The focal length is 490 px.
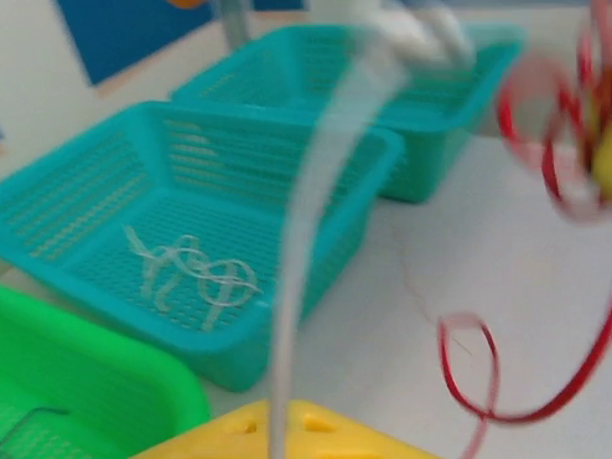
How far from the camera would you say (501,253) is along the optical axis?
434 mm

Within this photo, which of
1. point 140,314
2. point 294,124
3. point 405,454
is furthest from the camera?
point 294,124

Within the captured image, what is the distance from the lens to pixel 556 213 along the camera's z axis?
0.465 metres

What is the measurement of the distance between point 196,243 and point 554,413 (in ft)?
1.132

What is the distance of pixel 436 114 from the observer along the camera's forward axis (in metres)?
0.648

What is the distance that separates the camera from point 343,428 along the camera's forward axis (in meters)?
0.078

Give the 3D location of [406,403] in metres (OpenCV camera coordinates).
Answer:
(0.068, 0.119, 0.332)

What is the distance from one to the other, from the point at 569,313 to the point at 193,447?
371 mm

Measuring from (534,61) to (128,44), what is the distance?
0.494 meters

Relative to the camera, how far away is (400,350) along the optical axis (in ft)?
1.207

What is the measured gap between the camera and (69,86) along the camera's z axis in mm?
553

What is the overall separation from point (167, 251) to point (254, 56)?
0.329m

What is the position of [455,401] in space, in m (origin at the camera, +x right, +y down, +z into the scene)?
(0.100, 0.115, 0.329)

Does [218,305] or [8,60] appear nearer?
[218,305]

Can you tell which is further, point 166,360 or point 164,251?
point 164,251

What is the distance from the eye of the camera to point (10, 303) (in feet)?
1.060

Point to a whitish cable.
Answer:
(299,258)

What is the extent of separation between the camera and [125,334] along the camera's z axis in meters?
0.295
